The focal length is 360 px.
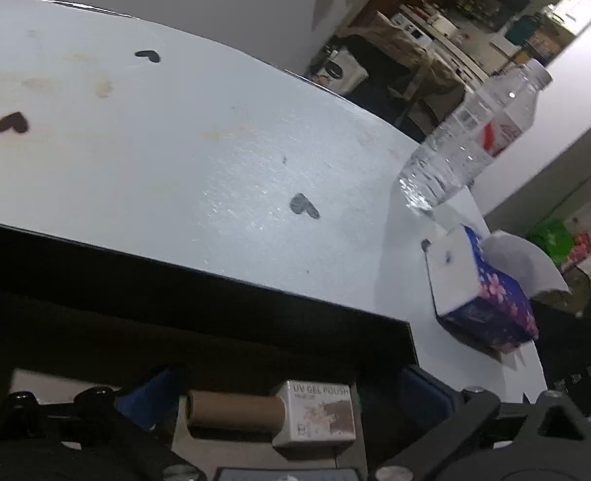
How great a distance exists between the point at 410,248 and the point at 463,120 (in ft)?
0.498

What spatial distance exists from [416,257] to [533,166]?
142.2cm

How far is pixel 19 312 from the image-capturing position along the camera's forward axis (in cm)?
12.5

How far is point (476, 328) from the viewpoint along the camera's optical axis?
0.297 metres

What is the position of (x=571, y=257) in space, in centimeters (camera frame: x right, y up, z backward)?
(122.6, -3.2, -127.3)

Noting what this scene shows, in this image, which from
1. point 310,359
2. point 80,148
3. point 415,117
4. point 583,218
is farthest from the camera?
point 583,218

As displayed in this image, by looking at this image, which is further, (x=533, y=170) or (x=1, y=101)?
(x=533, y=170)

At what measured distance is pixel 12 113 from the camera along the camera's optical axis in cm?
18.9

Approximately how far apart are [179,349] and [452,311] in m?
0.227

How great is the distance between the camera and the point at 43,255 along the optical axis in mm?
103

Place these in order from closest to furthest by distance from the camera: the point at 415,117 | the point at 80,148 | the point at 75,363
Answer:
the point at 75,363
the point at 80,148
the point at 415,117

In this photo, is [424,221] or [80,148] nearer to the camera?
[80,148]

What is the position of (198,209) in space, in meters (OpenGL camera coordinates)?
(-0.062, 0.021, -0.229)

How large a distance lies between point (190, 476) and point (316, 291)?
0.619ft

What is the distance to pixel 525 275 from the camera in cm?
29.6

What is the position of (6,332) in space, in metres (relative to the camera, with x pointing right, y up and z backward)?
(-0.128, -0.036, -0.119)

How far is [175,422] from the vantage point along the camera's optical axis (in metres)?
0.142

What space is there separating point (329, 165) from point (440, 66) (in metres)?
0.841

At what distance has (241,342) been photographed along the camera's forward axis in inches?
6.42

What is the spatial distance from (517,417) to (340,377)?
11.4cm

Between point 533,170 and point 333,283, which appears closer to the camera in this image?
point 333,283

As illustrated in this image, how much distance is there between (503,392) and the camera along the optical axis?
0.299 meters

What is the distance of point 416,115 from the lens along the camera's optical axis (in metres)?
1.032
